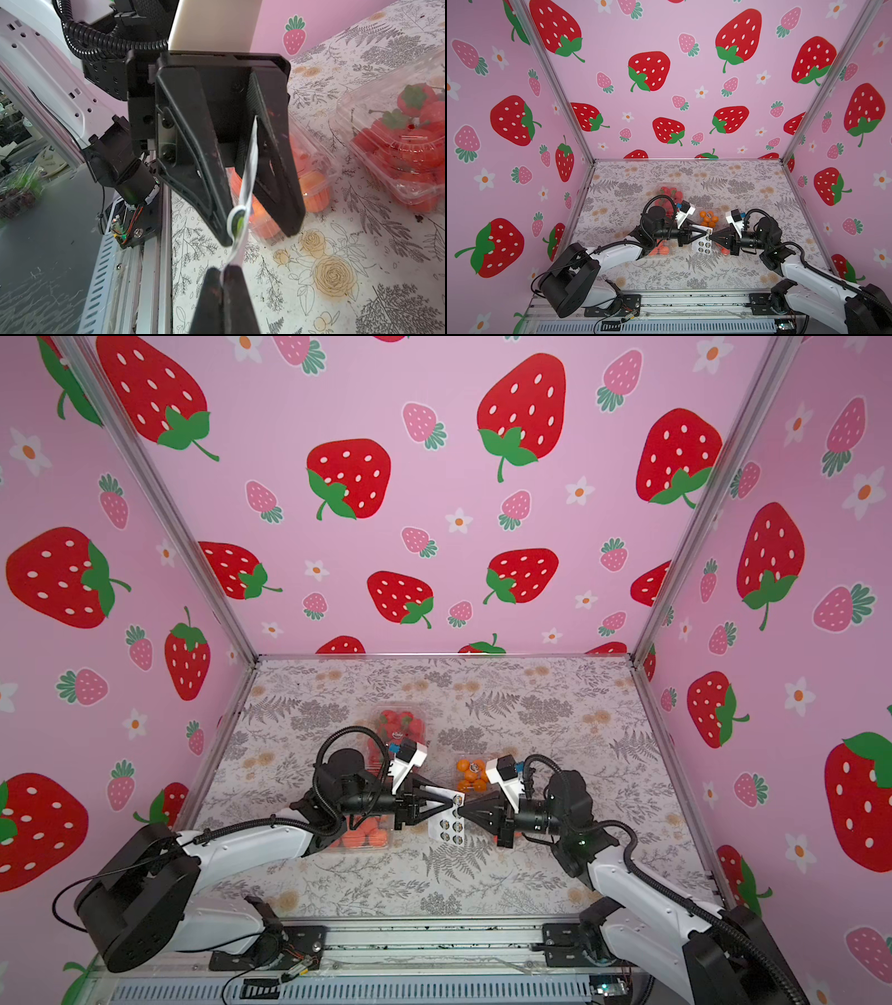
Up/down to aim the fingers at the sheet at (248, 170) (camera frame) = Up
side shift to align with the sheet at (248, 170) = Right by 12 millimetres
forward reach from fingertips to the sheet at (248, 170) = 48 millimetres
